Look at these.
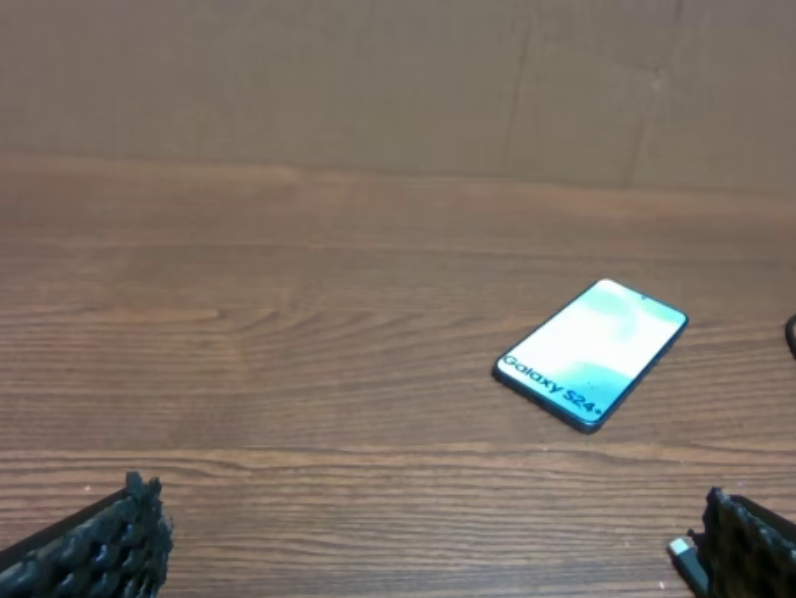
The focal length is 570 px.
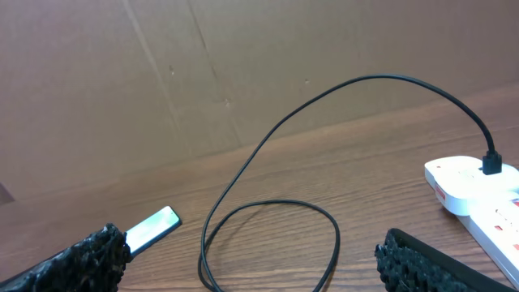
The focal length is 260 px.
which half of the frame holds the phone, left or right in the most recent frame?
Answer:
left
